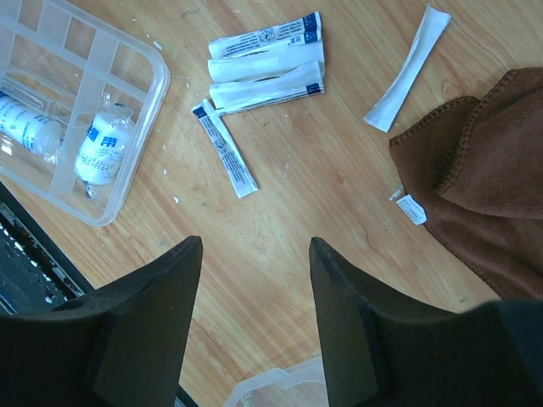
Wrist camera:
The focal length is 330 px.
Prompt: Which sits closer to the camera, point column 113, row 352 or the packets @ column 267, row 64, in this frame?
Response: Point column 113, row 352

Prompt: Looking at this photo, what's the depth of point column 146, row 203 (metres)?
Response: 0.296 m

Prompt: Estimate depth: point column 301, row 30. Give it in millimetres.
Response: 231 mm

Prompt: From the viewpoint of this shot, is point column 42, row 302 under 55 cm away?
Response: Yes

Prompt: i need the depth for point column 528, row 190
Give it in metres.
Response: 0.209 m

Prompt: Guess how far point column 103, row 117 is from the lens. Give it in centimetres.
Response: 25.2 cm

